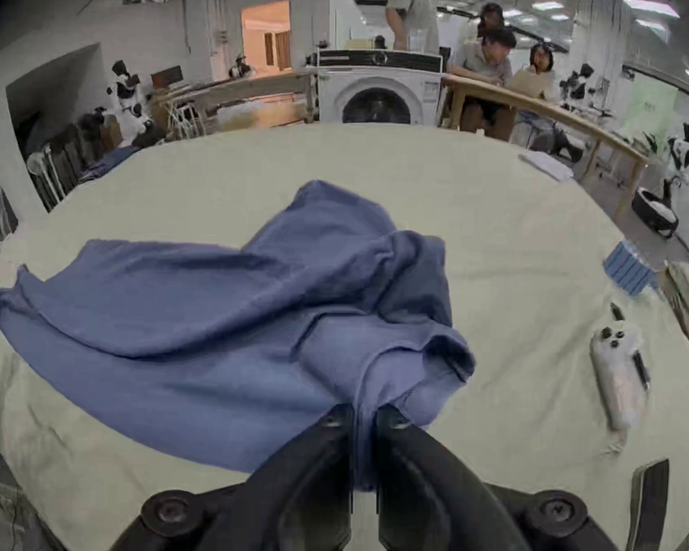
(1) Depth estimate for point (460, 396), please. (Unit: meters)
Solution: About 0.193 meters from the camera.
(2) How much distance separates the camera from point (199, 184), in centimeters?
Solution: Its depth is about 49.2 centimeters.
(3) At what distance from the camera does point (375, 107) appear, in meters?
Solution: The camera is 1.146 meters from point (375, 107).
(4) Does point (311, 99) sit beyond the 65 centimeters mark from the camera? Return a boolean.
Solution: true
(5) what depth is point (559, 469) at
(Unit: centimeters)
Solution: Roughly 12.9 centimeters.
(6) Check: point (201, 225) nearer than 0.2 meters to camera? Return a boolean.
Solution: false
